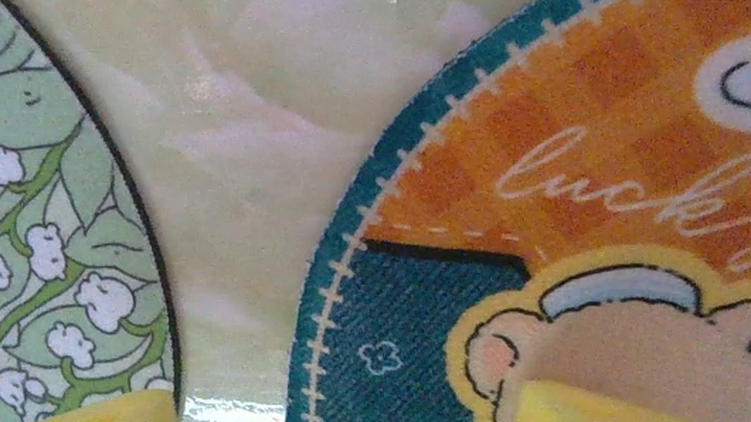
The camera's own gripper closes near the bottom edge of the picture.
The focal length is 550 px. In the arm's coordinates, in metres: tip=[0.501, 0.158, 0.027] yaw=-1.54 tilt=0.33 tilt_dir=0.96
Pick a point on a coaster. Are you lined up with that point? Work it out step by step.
Coaster: at (560, 136)
Going straight down, the gripper lands at: (358, 385)
Error right in the picture ≈ 0.031 m
Error up in the picture ≈ 0.046 m
Picture right, in the arm's axes = (cos(yaw), sin(yaw)) = (cos(-1.54), sin(-1.54)) = (0.031, -1.000)
Picture up, in the arm's axes = (-sin(yaw), cos(yaw)) = (1.000, 0.031)
Move = error right × picture right + error up × picture up = 0.031 × (0.031, -1.000) + 0.046 × (1.000, 0.031) = (0.047, -0.030) m
Goal = tip + move = (0.501, 0.158) + (0.047, -0.030) = (0.548, 0.128) m
Distance to move = √(0.047² + (-0.030)²) = 0.056 m
Lined up (within 0.02 m)? 0.056 ≥ 0.02, so no
